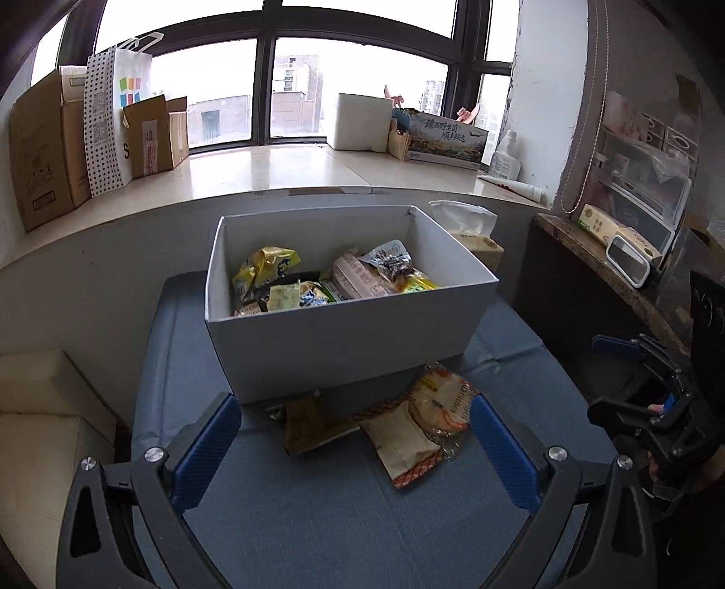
Along the viewing direction, how far away is the blue tabletop at (345,521)? Tell me briefly. 19.2 centimeters, roughly.
Which is nearest the camera out of point (345,351) and point (452,340)? Tell me briefly. Point (345,351) sits closer.
As seen in the photo, which lies farther from the camera: the white box at (345,345) or point (274,338)? Tell me briefly. The white box at (345,345), I'd say.
What is the depth value of point (184,257)? Tell me briefly. Point (184,257) sits about 40.4 centimeters away.
Depth estimate for point (360,458), please. Tell me briefly. Approximately 24.0 centimeters.
